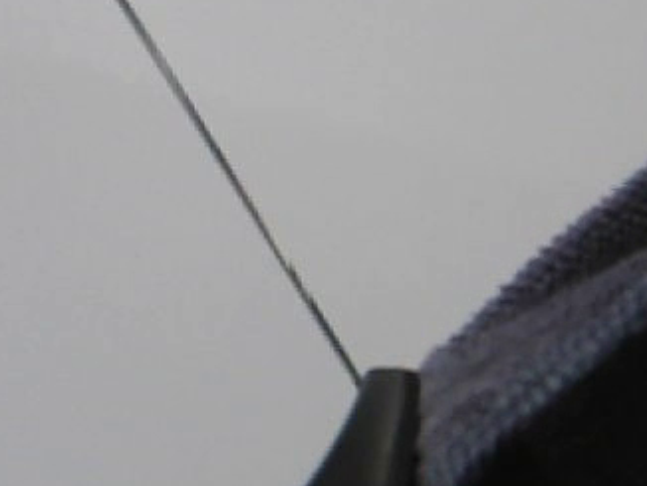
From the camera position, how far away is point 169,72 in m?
0.750

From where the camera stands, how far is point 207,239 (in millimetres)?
748

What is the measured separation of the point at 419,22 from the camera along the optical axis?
754 millimetres

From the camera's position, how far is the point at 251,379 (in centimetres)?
74.9

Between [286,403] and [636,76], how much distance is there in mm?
376

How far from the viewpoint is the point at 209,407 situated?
747 millimetres

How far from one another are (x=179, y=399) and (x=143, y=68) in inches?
9.71

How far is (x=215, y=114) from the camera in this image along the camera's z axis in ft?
2.465

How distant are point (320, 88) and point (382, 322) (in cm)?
18.7

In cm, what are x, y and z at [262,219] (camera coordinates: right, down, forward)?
(-4.6, -1.8, 75.5)

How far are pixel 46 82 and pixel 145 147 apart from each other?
83 millimetres

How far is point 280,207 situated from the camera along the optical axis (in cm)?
75.5

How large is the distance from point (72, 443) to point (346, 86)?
32.9 centimetres

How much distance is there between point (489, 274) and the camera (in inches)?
30.09

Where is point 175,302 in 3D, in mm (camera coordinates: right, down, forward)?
(-109, 44, 745)

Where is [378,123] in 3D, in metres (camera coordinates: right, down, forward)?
(0.042, -0.093, 0.757)

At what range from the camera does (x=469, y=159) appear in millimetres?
761

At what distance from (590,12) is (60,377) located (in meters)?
0.488
